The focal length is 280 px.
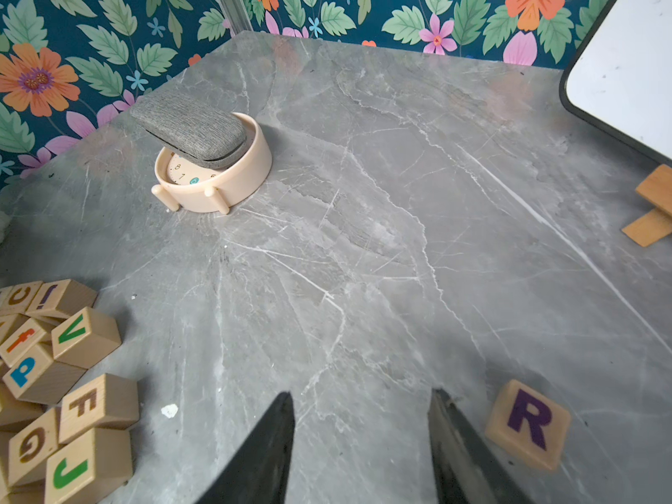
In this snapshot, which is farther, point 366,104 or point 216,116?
point 366,104

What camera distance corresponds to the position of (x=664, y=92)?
17.2 cm

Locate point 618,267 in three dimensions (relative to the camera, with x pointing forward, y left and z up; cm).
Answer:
(19.8, -21.1, -1.1)

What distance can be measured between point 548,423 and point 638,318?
0.360 ft

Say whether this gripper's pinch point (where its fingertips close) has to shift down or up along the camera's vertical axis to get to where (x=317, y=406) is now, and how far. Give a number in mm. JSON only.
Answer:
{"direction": "down", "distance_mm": 50}

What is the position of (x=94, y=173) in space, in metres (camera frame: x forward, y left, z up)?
(0.427, 0.347, 0.107)

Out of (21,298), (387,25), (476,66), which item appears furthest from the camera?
(387,25)

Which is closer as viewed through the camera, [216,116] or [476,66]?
[216,116]

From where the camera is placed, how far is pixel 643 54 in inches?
7.00

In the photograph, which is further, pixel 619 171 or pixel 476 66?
pixel 476 66

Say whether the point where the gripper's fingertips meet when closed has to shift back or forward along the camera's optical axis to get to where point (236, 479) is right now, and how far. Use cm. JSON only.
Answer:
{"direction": "back", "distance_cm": 2.9}

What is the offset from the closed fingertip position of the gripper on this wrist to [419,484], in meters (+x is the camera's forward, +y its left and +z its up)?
(0.067, -0.042, -0.076)

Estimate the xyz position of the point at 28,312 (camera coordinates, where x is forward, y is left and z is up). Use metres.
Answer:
(0.264, 0.266, -0.048)

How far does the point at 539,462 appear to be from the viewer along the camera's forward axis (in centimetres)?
13.5

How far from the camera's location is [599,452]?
151mm

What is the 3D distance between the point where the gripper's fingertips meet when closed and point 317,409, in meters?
0.114

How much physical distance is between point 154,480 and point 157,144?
0.402 m

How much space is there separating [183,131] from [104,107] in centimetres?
39.0

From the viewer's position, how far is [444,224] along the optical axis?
0.251 m

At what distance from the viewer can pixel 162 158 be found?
1.112 feet

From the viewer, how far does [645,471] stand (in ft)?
0.467

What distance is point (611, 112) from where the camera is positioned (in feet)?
0.654

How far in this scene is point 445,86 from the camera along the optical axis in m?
0.359

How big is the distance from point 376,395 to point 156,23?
0.711 metres

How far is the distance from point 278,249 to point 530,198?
237mm

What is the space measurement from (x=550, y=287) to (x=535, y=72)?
0.288m

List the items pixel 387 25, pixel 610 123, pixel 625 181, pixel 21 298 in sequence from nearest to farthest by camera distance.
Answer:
pixel 610 123 < pixel 625 181 < pixel 21 298 < pixel 387 25
